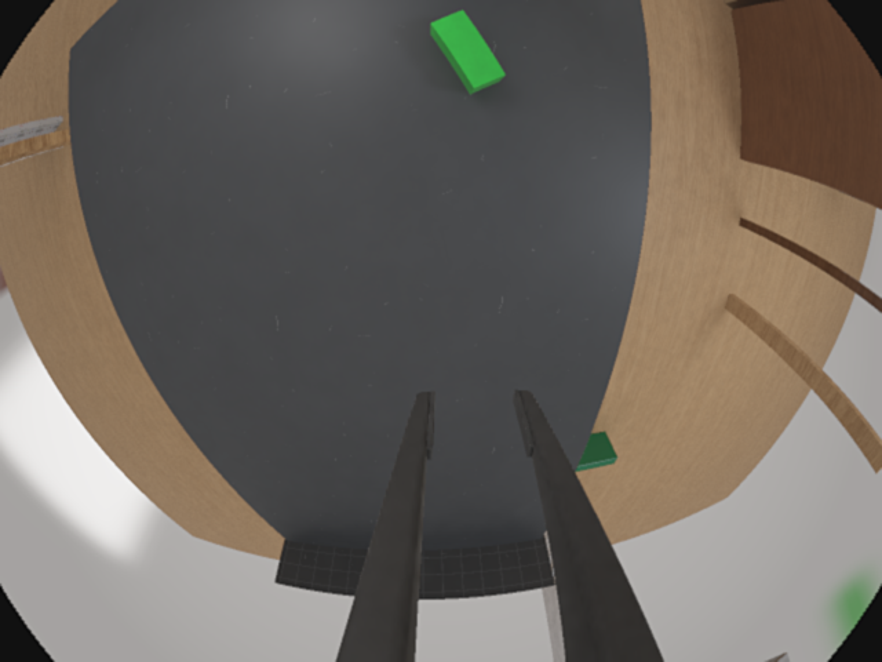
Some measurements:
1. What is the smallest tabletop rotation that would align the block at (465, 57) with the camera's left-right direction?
60°
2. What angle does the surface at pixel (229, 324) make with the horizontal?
0°
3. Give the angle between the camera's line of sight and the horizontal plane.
58°
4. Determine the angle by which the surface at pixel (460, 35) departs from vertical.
90°
